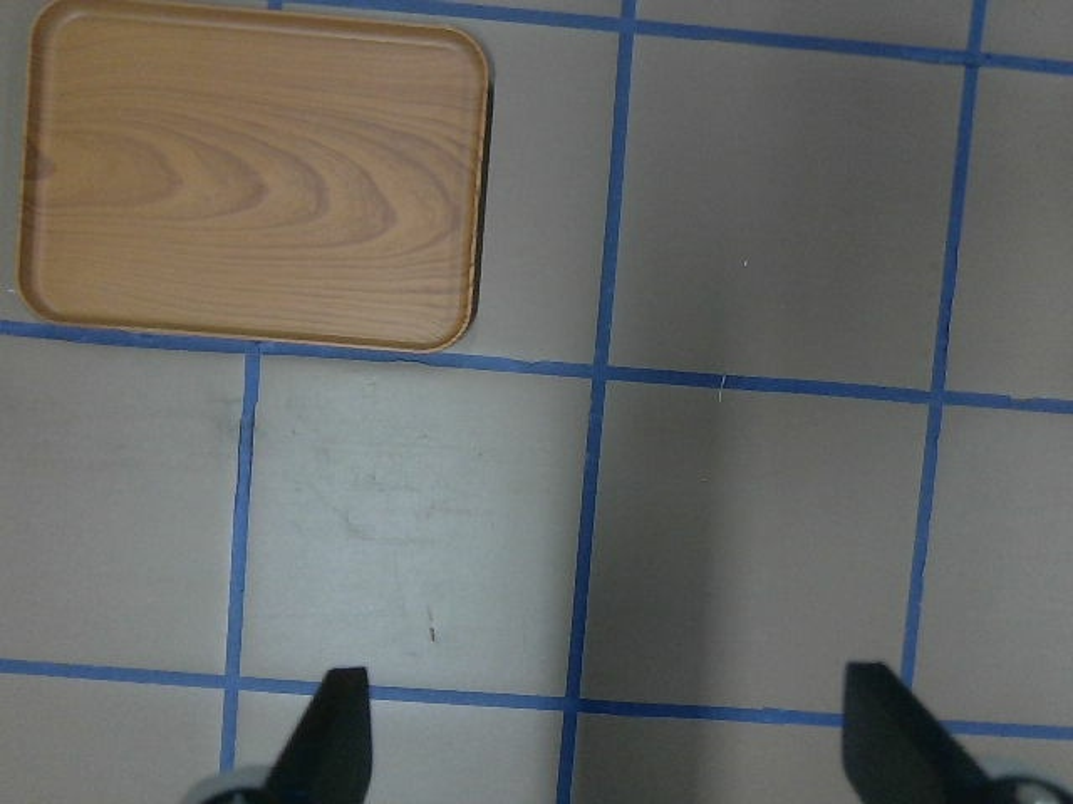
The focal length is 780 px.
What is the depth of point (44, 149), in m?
0.53
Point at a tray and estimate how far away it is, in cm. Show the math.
Location: (243, 175)
Edge pixels: (26, 156), (479, 190)
Size in the image = sqrt((479 - 26)^2 + (190 - 156)^2) = 454 px
Real size ≈ 30.9 cm
Distance from the camera = focal length * real size / size in the image = 780 * 30.9 / 454 = 53.1 cm
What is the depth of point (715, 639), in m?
0.56
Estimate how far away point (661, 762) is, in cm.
55.8
